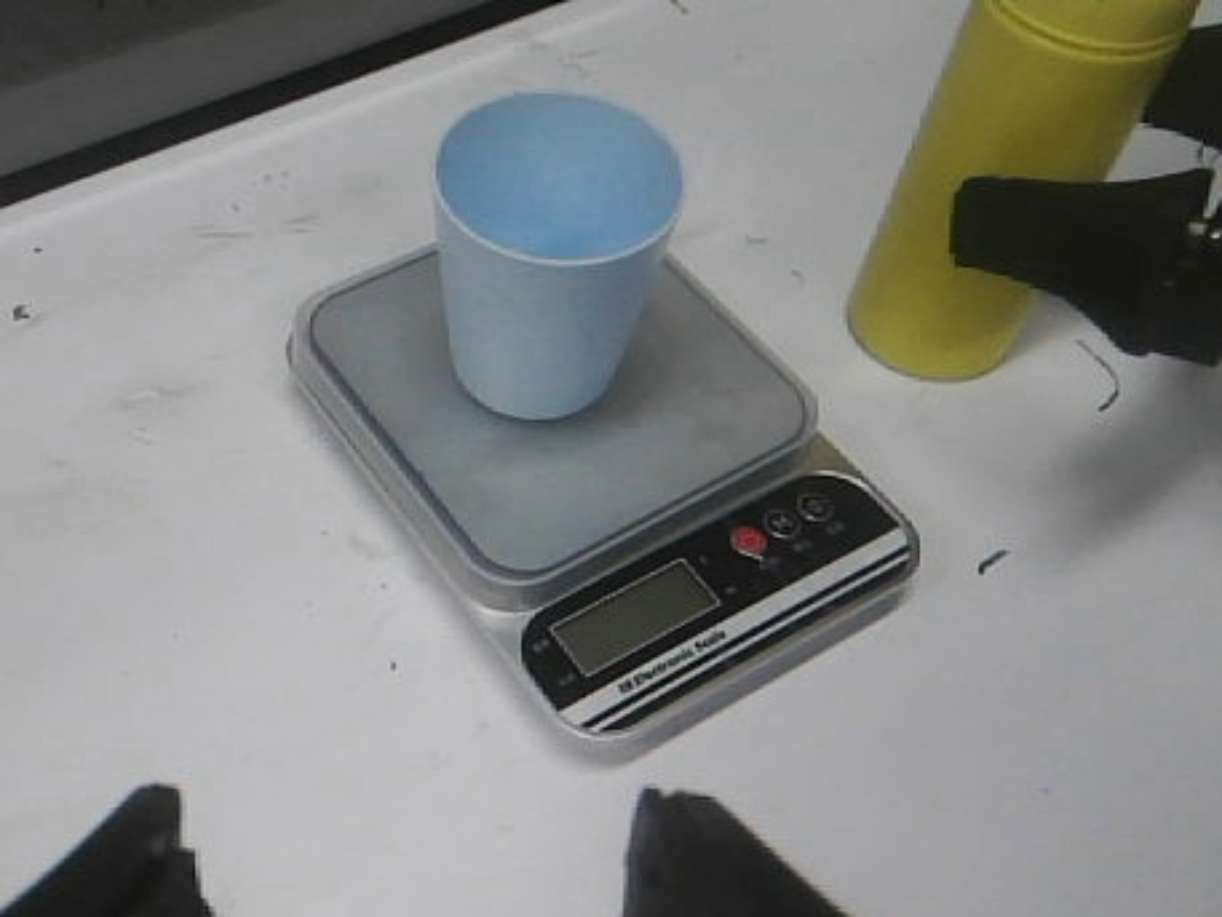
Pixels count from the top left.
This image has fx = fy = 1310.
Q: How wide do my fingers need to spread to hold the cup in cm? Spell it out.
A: six centimetres
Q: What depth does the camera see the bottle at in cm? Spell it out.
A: forty centimetres
